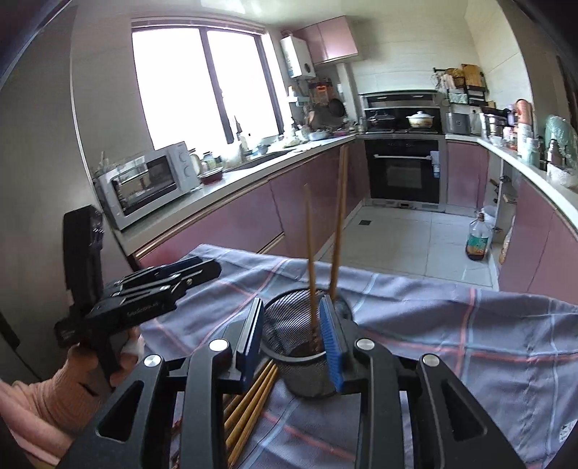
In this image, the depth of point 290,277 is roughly 15.1 in.
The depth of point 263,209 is 42.2 in.
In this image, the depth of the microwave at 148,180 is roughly 30.2 in.
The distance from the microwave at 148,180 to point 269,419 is 37.2 in.
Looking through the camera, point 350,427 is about 6.3 in away.
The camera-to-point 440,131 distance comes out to 61.4 in.
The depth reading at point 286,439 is 6.4 in.
